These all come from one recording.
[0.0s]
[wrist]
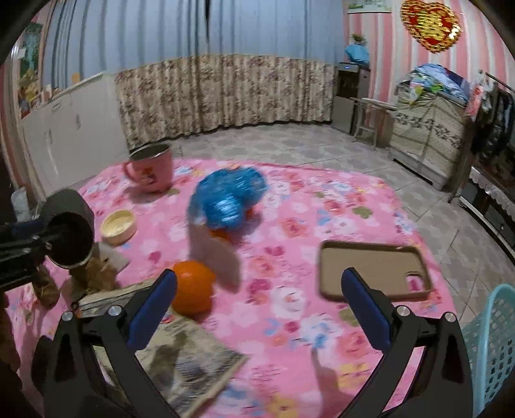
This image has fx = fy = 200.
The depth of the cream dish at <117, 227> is 23.4 cm.
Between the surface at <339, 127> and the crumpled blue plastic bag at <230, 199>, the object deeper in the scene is the surface at <339, 127>.
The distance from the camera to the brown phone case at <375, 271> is 18.7 cm.
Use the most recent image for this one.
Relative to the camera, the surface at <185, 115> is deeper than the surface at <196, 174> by 155.2 cm.
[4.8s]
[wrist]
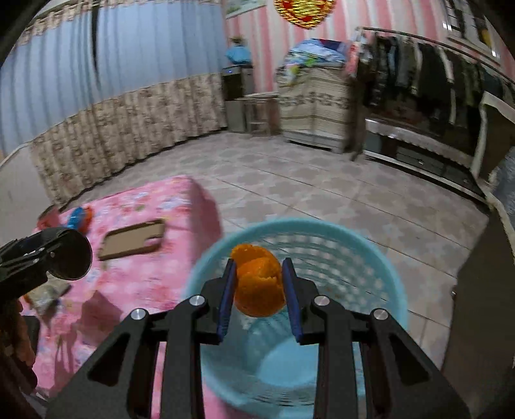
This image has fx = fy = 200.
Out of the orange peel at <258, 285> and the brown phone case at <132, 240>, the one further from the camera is the brown phone case.
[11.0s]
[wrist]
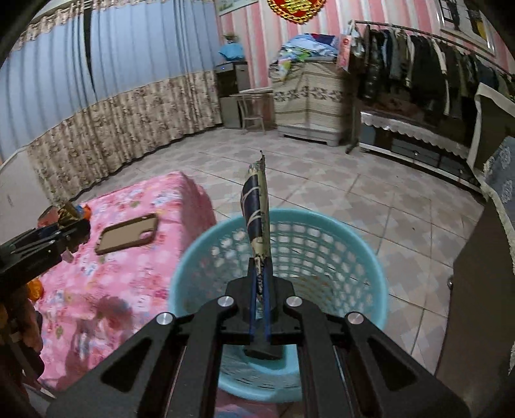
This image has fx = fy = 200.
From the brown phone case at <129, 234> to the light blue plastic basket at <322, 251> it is 34.6 cm.
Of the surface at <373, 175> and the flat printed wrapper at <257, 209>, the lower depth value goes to the flat printed wrapper at <257, 209>.
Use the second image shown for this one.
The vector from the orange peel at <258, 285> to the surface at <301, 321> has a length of 4.4 cm.
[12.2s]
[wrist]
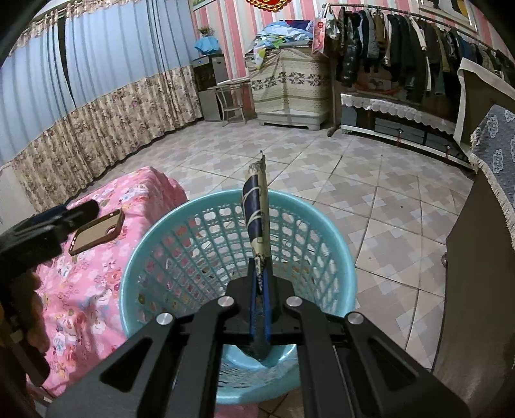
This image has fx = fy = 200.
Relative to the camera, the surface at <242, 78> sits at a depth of 208.3 cm.
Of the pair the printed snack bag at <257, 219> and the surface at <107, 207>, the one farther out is the surface at <107, 207>.
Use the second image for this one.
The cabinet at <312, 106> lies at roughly 169.3 cm from the camera.
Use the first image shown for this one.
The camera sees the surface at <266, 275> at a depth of 19.4 cm.
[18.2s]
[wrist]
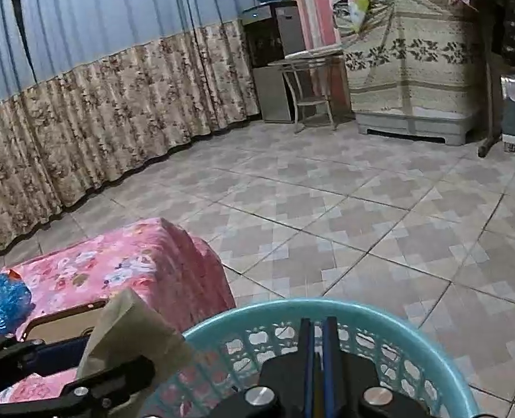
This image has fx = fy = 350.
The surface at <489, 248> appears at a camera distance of 93.6 cm.
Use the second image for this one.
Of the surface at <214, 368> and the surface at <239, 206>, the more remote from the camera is the surface at <239, 206>.
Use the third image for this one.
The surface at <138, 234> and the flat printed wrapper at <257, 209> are 29.6 cm apart.
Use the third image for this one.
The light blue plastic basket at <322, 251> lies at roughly 29.0 cm from the camera.
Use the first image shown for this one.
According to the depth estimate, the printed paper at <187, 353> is 10.8 cm from the camera.
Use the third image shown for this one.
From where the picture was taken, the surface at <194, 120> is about 259.0 cm away.
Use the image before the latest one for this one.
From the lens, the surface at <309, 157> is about 136.6 cm away.
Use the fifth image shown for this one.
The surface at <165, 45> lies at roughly 252.4 cm from the camera.
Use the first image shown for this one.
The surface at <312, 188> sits 31.9 cm from the camera.
